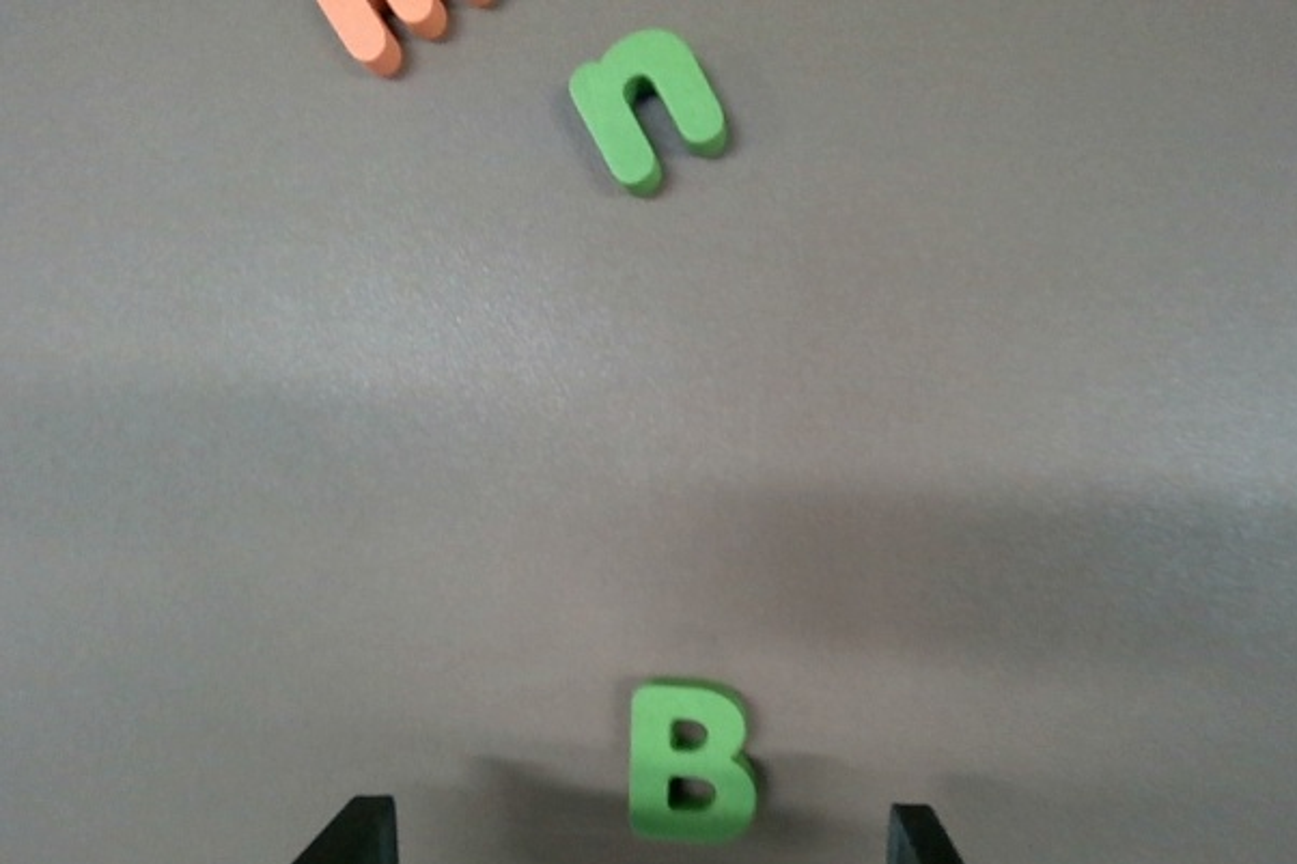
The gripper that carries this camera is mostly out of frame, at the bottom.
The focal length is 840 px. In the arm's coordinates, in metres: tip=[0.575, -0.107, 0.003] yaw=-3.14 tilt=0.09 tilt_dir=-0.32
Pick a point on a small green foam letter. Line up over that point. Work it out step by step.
Small green foam letter: at (692, 770)
Spot straight below the gripper: (643, 841)
Offset right in the picture ≈ 0.010 m
Offset up in the picture ≈ 0.015 m
Picture right, in the arm's axes = (cos(yaw), sin(yaw)) = (cos(-3.14), sin(-3.14)) = (-1.000, -0.002)
Picture up, in the arm's axes = (-sin(yaw), cos(yaw)) = (0.002, -1.000)
Move = offset right × picture right + offset up × picture up = 0.010 × (-1.000, -0.002) + 0.015 × (0.002, -1.000) = (-0.010, -0.015) m
New position = tip + move = (0.575, -0.107) + (-0.010, -0.015) = (0.565, -0.122) m
Length of the move = √((-0.010)² + (-0.015)²) = 0.018 m
Already lined up (within 0.02 m)? 0.018 < 0.02, so yes
